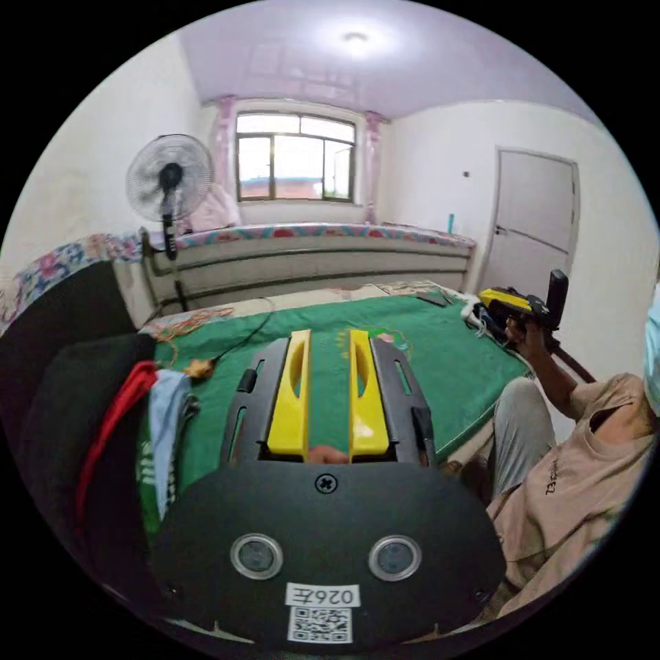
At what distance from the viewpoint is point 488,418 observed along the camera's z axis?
1.410ft

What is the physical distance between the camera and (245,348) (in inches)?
27.03

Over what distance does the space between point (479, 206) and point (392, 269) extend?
1.830 metres

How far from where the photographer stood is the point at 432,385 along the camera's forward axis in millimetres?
550

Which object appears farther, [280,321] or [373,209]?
[373,209]

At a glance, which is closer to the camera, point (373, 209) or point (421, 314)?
point (421, 314)

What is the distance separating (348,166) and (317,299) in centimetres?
366.9

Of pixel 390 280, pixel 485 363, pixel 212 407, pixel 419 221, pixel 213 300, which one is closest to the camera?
pixel 212 407

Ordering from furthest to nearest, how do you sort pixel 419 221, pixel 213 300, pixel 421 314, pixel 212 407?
1. pixel 419 221
2. pixel 213 300
3. pixel 421 314
4. pixel 212 407

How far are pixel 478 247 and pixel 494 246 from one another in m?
0.253

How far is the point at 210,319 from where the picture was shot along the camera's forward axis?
82.7cm

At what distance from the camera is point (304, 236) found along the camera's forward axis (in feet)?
4.649

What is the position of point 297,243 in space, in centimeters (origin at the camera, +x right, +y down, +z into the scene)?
(-28.2, -74.1, 142.5)

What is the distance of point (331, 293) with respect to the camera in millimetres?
1125

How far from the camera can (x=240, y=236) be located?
122.2cm

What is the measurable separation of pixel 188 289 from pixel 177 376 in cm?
119.9

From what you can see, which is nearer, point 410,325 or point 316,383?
point 316,383

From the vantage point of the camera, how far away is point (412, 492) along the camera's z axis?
0.142 ft

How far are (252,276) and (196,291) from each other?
1.578 ft

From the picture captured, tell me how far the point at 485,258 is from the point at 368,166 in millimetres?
2768

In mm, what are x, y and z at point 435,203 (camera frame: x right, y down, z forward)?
(1703, -2198, 2487)

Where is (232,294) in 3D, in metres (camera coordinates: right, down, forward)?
(-0.812, -0.342, 1.427)

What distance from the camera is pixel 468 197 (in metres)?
1.957
